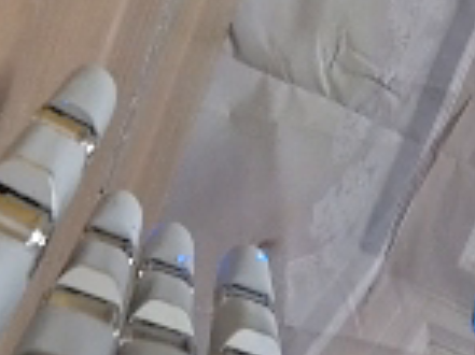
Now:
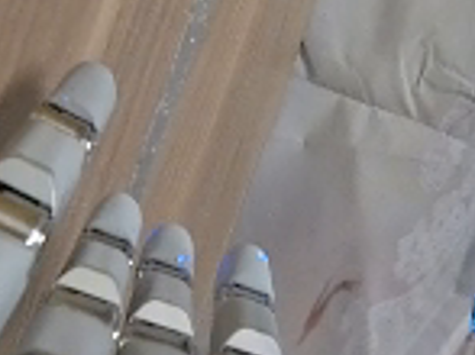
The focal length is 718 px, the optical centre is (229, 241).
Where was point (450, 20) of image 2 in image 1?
[360, 10]
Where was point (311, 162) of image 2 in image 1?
[237, 133]
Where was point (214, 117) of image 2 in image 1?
[166, 100]
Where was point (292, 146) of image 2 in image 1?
[219, 118]
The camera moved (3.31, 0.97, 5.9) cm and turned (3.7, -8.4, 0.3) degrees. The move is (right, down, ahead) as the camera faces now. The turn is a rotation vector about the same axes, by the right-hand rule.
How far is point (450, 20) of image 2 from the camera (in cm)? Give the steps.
Match in image 1: (360, 10)
Lens distortion: small, but non-square pixels can throw off triangulation
Depth: about 53.0 cm
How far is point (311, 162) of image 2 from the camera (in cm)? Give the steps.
Match in image 1: (237, 133)
Lens distortion: small, but non-square pixels can throw off triangulation
Depth: about 54.4 cm
